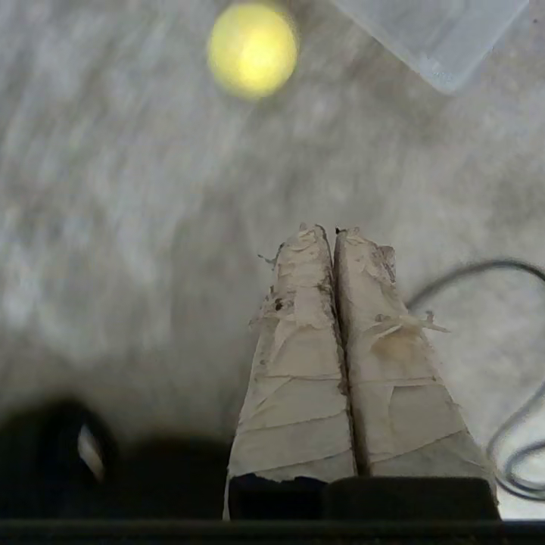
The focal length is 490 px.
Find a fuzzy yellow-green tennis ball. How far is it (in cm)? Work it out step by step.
Location: (251, 51)
Endpoints: (208, 50), (297, 50)
Apparent size = 297 − 208 = 89 px
True size ≈ 6.6 cm
Depth = focal length × true size ÷ apparent size = 490 × 6.6 ÷ 89 = 36.3 cm
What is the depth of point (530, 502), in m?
0.659
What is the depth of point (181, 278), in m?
0.494
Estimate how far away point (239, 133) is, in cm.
43.3
